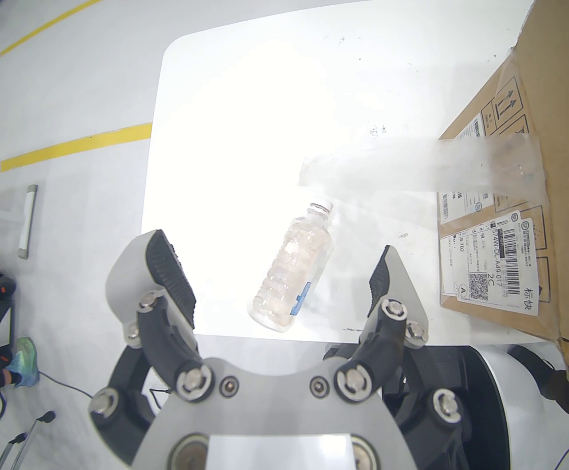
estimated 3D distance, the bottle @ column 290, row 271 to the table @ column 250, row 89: 33.6 cm
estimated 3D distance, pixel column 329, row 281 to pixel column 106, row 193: 135.1 cm
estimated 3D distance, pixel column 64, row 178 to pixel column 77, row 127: 34.1 cm
